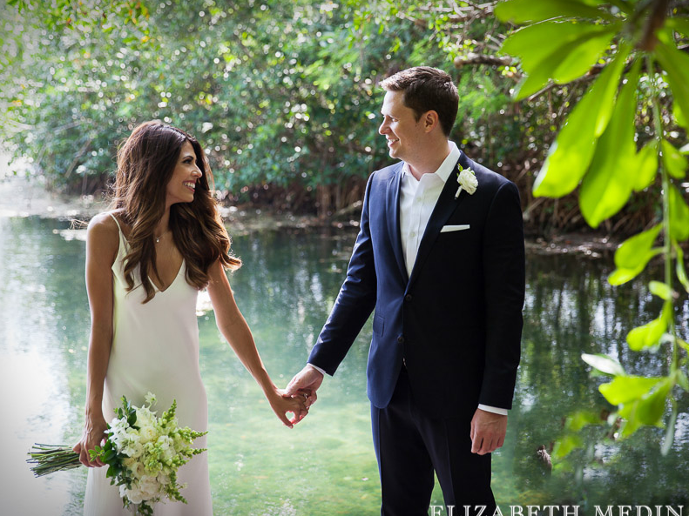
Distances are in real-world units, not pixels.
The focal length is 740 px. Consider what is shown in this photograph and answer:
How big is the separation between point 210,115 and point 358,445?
329 inches

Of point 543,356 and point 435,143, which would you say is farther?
point 543,356

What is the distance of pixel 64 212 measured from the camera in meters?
11.6

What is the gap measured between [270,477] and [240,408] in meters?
0.95

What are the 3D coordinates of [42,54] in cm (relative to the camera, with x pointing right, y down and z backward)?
(-431, -290, -1070)

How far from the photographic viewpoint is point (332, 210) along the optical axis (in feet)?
40.3

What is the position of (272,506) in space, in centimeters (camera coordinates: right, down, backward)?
(-32, 109, -324)

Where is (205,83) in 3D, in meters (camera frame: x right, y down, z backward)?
(-2.09, -2.62, -11.21)

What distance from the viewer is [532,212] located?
35.8ft

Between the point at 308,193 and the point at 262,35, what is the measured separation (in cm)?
339

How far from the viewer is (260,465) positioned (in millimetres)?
3649

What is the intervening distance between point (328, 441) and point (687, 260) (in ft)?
21.4

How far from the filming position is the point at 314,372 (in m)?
2.52

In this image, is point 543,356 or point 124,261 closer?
point 124,261

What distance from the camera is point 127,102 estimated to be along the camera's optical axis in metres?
10.8

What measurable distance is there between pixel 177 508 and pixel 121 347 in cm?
53

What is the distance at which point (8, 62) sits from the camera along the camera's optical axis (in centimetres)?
925

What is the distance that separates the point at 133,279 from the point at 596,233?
9.36 m

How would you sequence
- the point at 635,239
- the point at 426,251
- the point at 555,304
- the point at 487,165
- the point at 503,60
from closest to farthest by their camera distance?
1. the point at 635,239
2. the point at 426,251
3. the point at 503,60
4. the point at 555,304
5. the point at 487,165

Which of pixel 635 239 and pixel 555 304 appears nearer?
pixel 635 239

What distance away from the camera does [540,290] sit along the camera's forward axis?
739cm

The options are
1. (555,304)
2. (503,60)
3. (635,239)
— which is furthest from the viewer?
(555,304)

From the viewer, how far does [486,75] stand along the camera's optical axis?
700 cm
